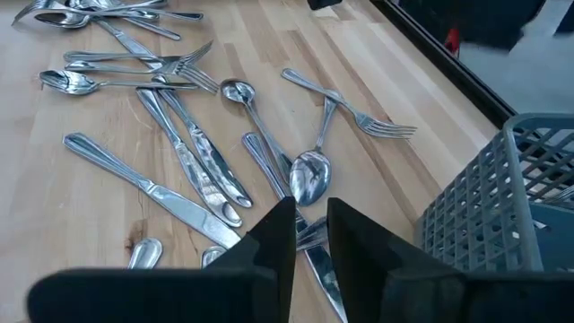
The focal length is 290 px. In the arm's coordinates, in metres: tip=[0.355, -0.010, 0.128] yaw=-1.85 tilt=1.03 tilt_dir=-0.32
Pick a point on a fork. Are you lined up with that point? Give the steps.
Fork: pixel (350, 107)
Spot straight below the gripper: (287, 302)
Error right in the picture ~ 0.082 m
Error up in the picture ~ 0.230 m
Picture right, in the arm's axes = (cos(yaw), sin(yaw)) = (cos(-1.85), sin(-1.85)) = (-0.276, -0.961)
Picture up, in the arm's axes = (-sin(yaw), cos(yaw)) = (0.961, -0.276)
Move = error right * picture right + error up * picture up = 0.082 * (-0.276, -0.961) + 0.230 * (0.961, -0.276) = (0.198, -0.142) m
New position = tip + move = (0.355, -0.010) + (0.198, -0.142) = (0.553, -0.152) m
Length of the move = sqrt(0.198**2 + (-0.142)**2) = 0.244 m
Lined up (within 0.02 m)? 0.244 >= 0.02, so no
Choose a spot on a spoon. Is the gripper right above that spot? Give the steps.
Spoon: pixel (311, 160)
Spot straight below the gripper: (287, 302)
Error right in the picture ~ 0.025 m
Error up in the picture ~ 0.136 m
Picture right, in the arm's axes = (cos(yaw), sin(yaw)) = (cos(-1.85), sin(-1.85)) = (-0.276, -0.961)
Picture up, in the arm's axes = (-sin(yaw), cos(yaw)) = (0.961, -0.276)
Move = error right * picture right + error up * picture up = 0.025 * (-0.276, -0.961) + 0.136 * (0.961, -0.276) = (0.124, -0.062) m
New position = tip + move = (0.355, -0.010) + (0.124, -0.062) = (0.479, -0.072) m
Length of the move = sqrt(0.124**2 + (-0.062)**2) = 0.139 m
Lined up (within 0.02 m)? 0.139 >= 0.02, so no
